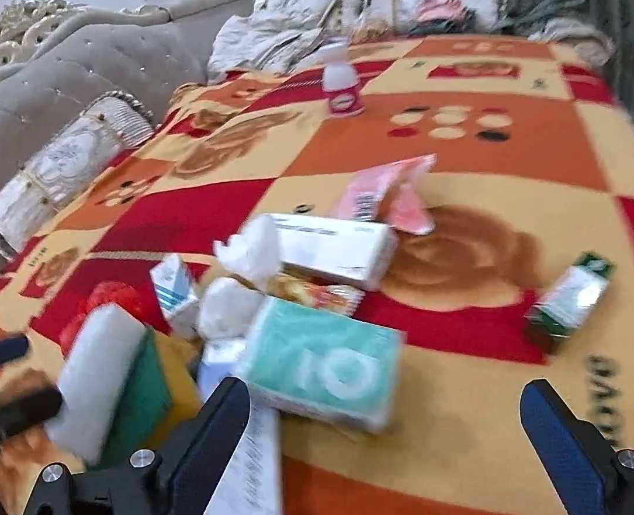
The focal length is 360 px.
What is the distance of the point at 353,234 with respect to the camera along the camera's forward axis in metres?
0.240

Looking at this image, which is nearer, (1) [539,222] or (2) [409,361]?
(2) [409,361]

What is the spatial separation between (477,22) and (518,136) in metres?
1.170

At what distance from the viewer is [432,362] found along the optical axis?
0.596ft

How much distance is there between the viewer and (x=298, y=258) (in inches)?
9.80

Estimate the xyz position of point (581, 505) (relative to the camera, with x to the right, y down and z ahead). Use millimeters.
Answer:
(58, 57, 51)

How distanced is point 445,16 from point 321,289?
1.309 metres

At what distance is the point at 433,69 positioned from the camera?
1.917ft

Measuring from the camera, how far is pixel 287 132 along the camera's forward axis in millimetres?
479

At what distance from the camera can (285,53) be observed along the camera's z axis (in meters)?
1.430

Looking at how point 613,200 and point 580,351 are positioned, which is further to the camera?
point 613,200

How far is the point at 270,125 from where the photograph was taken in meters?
0.519

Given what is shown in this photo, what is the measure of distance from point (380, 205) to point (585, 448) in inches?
8.55

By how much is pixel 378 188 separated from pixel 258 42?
162.1 cm

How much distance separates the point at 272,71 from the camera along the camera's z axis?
1.396 meters

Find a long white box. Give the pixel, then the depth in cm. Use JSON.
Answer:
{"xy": [244, 507], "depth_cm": 13.2}

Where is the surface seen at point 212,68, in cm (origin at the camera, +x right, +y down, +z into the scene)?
(-48.6, -82.7, 138.5)

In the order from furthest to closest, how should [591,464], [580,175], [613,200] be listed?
[580,175] > [613,200] > [591,464]
